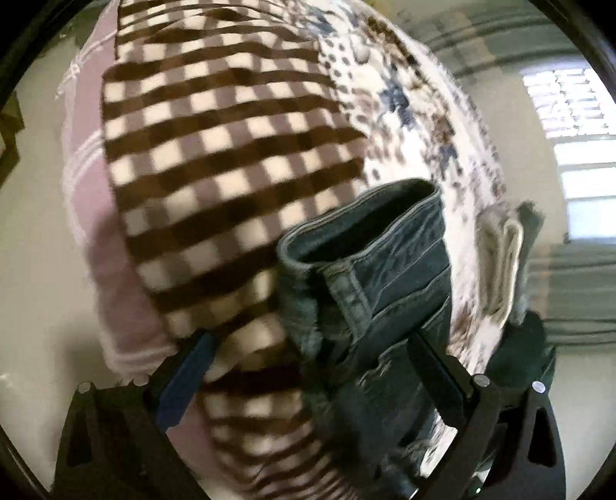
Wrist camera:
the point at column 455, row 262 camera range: 341 millimetres
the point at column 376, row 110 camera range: 211 millimetres
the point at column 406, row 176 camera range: 243 millimetres
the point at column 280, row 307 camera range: 137 millimetres
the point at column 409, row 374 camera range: 181 millimetres
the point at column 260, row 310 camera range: 138 millimetres
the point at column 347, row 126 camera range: 183 millimetres
